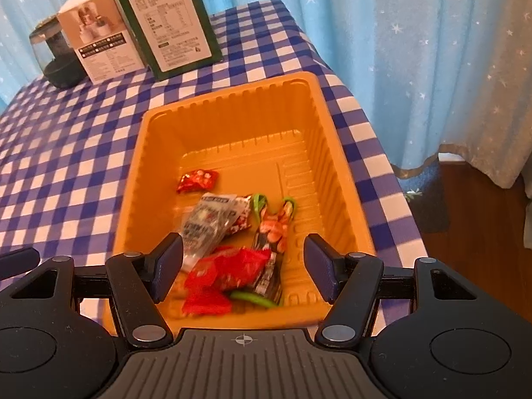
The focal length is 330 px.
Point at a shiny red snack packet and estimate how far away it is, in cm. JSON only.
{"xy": [197, 180], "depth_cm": 36.2}
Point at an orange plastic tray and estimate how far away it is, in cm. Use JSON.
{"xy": [269, 135], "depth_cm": 40.5}
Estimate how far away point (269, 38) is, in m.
0.569
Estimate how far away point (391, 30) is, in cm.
73.6
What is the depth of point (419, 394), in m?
0.037
